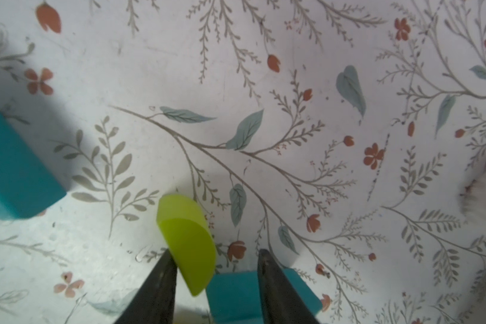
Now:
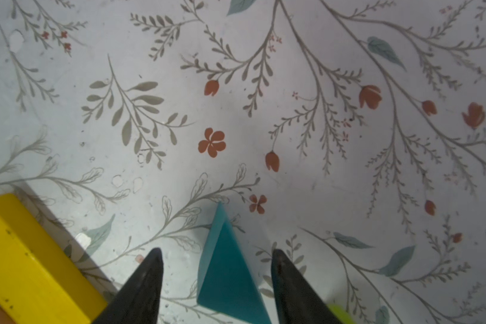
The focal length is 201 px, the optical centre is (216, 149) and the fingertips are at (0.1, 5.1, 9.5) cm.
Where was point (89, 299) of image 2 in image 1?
out of view
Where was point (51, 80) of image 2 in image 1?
out of view
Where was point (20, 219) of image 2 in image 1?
out of view
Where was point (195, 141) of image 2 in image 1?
out of view
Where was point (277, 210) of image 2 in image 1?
[72, 88]
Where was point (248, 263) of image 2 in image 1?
[47, 164]
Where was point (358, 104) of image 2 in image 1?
out of view
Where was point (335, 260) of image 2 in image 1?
[169, 141]
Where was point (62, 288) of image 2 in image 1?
out of view
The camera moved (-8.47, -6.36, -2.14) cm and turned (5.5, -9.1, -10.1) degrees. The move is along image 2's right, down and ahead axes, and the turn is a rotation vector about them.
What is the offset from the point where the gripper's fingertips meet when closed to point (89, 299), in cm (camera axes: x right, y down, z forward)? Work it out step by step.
Match in image 1: out of view, so can't triangulate
Depth ≈ 11.4 cm
Right of the camera ≈ -7.3 cm
Down from the camera ≈ 8.0 cm
Offset = (right, down, depth) - fingertips = (-7.3, 8.0, 11.4) - (0.1, 5.1, 9.5) = (-7.4, 2.9, 1.9) cm
Between the fingers? no
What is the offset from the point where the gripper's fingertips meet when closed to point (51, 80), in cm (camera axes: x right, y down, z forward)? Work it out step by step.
Match in image 1: out of view, so can't triangulate
Depth ≈ 11.7 cm
Right of the camera ≈ -9.6 cm
Down from the camera ≈ -3.7 cm
Offset = (right, down, depth) - fingertips = (-9.6, -3.7, 11.7) - (0.1, 5.1, 9.5) = (-9.7, -8.8, 2.2) cm
Between the fingers? no
